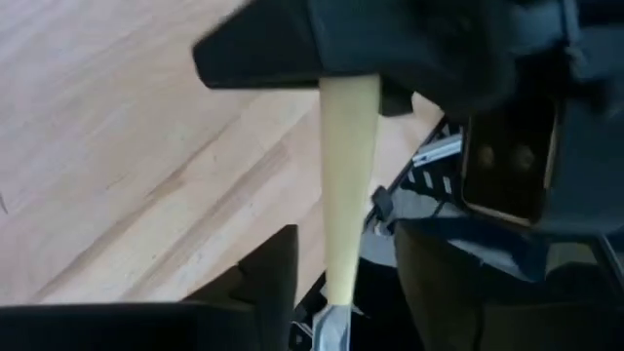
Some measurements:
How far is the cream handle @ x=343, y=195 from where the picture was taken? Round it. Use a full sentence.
The distance from the camera to the cream handle @ x=343, y=195 is 10 cm.
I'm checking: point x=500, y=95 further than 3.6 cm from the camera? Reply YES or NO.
YES
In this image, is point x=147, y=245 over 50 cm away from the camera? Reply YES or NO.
NO
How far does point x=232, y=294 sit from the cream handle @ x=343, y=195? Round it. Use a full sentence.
As the crow flies, the cream handle @ x=343, y=195 to point x=232, y=294 is 5 cm.
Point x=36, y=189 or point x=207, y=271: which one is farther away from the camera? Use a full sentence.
Comparing point x=207, y=271 and point x=36, y=189, the more distant object is point x=207, y=271.
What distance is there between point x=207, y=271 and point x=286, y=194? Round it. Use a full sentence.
Point x=207, y=271 and point x=286, y=194 sit about 11 cm from each other.
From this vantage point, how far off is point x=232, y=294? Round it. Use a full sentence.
From where the picture was taken, point x=232, y=294 is about 6 cm away.
